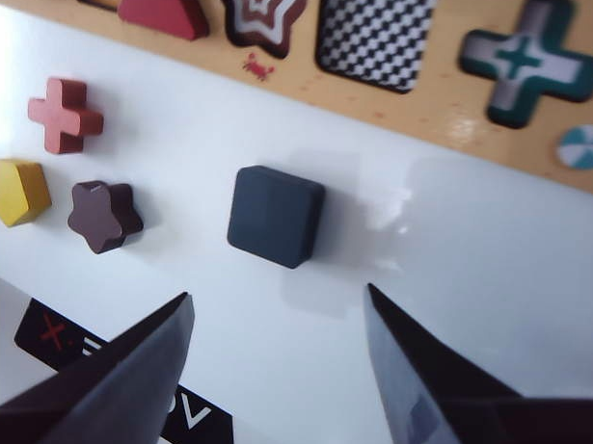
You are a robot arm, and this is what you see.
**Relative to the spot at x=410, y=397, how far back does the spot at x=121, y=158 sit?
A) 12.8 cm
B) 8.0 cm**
A

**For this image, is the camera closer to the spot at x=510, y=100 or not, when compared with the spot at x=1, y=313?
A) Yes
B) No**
A

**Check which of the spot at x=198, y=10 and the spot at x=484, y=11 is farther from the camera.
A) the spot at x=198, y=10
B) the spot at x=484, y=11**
A

